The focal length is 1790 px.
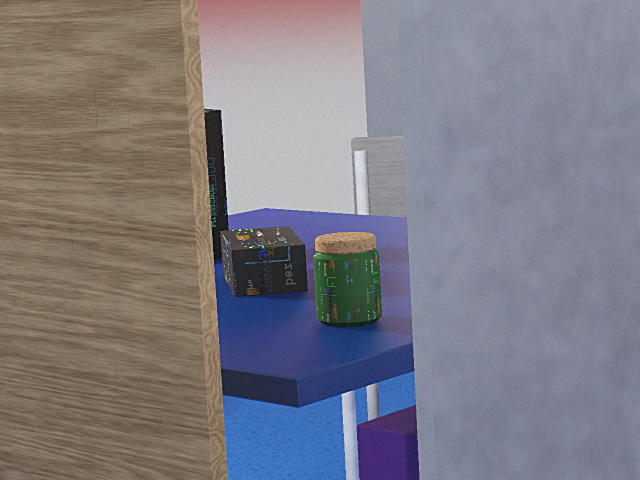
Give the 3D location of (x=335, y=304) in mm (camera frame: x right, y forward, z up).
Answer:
(17, 1926, -69)

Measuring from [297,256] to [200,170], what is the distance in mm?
582

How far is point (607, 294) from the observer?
1779 mm

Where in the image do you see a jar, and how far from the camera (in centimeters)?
(347,279), 191.9 centimeters

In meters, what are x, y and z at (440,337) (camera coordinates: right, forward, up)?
(0.107, 1.584, -0.086)

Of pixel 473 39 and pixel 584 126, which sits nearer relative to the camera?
pixel 473 39

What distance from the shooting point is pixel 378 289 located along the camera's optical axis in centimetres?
194.2

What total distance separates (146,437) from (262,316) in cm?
37.6

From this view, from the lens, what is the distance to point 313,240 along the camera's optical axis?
2.561 metres

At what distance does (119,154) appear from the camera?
1636 millimetres

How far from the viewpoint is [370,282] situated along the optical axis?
6.330 ft

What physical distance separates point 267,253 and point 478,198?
576mm

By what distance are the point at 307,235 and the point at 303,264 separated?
458 mm

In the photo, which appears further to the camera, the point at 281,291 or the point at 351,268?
the point at 281,291

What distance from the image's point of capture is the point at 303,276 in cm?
215.8

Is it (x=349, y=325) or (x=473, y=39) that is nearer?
(x=473, y=39)

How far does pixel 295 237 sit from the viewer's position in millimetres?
2214

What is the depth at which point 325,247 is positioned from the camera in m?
1.925
